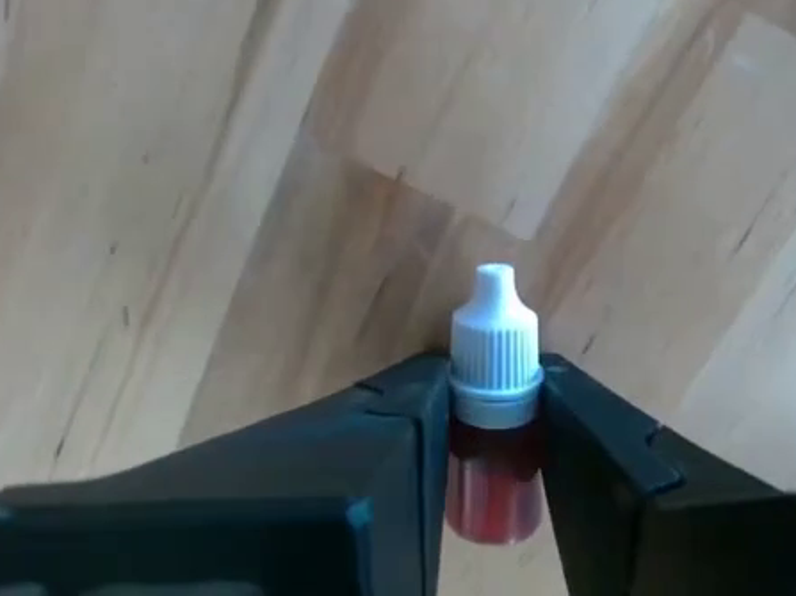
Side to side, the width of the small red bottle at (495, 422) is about 0.013 m.
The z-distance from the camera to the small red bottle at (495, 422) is 0.087 m.
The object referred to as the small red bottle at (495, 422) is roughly 0.046 m long.
